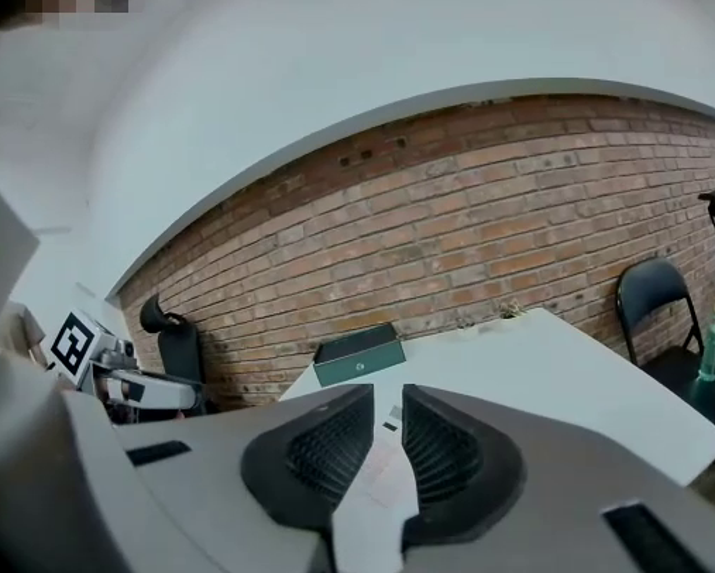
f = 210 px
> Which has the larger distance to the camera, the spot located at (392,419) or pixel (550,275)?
Pixel (550,275)
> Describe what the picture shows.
A wide-angle view past two dark, ridged gripper fingers shows a white table with a green box on it in front of a brick wall.
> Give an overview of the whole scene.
The black fingers of a gripper are in the foreground, pointing towards a white table that holds a dark green box. Behind the table is a brick wall with a white surface above it, and dark chairs stand on either side. On the left is some equipment with a black-and-white square marker on it.
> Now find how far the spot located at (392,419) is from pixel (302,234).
645 mm
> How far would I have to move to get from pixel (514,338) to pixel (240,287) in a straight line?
1017 mm
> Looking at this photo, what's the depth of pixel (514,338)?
456 mm
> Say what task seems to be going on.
A gripper is held over a white table with a green box on it, but the exact task isn't clear.
